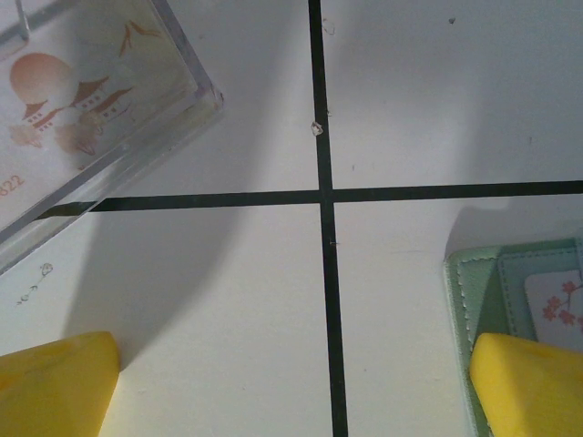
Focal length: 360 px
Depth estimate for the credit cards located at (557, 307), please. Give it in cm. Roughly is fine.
approximately 9 cm
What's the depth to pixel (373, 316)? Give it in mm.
approximately 98 mm
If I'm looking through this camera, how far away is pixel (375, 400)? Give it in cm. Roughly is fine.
approximately 9 cm
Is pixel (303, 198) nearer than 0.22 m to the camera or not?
yes
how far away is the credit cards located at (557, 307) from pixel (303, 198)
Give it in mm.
approximately 73 mm
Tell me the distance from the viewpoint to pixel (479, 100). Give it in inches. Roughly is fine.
approximately 4 in
